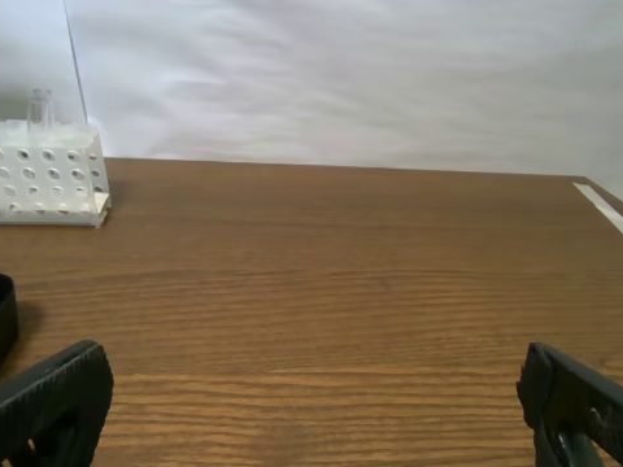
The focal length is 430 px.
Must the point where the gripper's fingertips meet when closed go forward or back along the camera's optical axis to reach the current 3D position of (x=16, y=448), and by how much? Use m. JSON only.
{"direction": "back", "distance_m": 0.029}

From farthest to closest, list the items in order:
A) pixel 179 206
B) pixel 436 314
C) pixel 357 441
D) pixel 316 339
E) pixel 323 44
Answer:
pixel 323 44
pixel 179 206
pixel 436 314
pixel 316 339
pixel 357 441

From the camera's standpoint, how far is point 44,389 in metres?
0.08

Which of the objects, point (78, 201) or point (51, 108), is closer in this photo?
point (78, 201)

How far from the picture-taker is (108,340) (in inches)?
12.60

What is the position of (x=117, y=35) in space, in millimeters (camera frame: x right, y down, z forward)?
(-240, -245, 525)

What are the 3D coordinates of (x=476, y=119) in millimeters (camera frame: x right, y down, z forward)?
(245, -168, 629)

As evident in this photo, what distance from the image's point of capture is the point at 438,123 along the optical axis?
62.4 centimetres

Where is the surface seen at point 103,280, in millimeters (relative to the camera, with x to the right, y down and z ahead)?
(-185, 42, 377)

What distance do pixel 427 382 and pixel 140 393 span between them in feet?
0.67

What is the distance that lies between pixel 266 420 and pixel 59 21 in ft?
1.71

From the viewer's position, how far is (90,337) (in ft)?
1.05

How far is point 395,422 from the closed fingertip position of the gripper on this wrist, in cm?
21.6

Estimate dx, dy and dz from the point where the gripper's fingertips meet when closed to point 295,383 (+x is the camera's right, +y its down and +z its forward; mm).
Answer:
(-12, 76, 205)

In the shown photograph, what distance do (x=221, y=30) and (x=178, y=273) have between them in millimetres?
321

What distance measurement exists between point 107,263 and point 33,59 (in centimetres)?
31.5

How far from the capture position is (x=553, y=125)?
0.65 metres

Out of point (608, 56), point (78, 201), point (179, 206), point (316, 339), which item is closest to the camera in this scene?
point (316, 339)

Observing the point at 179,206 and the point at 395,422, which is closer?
the point at 395,422

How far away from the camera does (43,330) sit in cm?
32.3

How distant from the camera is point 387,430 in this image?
0.28 metres

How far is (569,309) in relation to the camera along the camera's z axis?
407 mm

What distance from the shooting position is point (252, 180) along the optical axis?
22.73 inches

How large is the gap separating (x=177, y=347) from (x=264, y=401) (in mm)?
82

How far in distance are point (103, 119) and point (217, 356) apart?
1.348ft

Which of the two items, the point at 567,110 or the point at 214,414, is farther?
the point at 567,110

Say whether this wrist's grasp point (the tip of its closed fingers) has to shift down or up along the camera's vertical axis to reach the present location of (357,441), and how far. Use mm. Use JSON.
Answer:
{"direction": "down", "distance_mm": 102}
